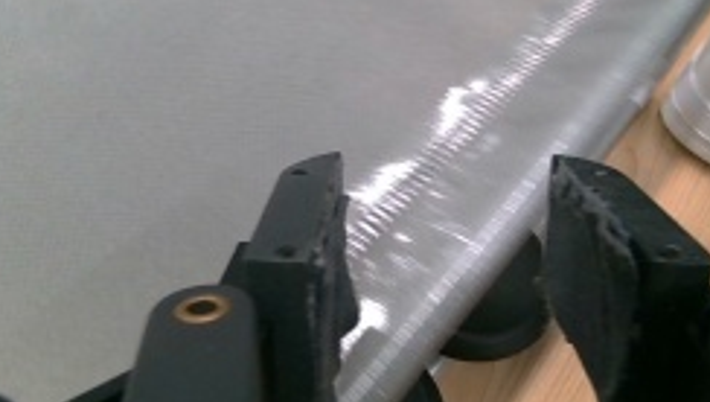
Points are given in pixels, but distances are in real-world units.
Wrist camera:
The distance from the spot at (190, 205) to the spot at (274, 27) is 2.3 in.
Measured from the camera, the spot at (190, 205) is 5.6 in away.
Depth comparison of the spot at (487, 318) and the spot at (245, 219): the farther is the spot at (487, 318).
